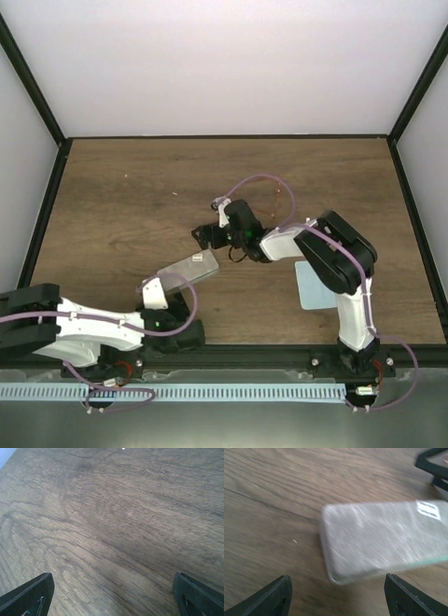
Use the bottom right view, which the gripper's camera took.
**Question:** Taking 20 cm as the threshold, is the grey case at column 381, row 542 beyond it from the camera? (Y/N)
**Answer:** N

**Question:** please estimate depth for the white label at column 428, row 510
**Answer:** Depth: 14.9 cm.

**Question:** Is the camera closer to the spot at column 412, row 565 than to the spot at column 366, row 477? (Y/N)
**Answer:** Y

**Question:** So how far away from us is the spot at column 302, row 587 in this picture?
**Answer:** It's roughly 11.8 cm from the lens.

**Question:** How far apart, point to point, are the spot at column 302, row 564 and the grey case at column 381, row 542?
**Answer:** It comes to 7.4 cm.

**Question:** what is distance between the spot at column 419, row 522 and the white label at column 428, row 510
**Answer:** approx 2.6 cm

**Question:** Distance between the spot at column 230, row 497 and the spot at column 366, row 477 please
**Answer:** Just about 17.7 cm.

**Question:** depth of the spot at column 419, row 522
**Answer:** The spot at column 419, row 522 sits about 13.7 cm away.

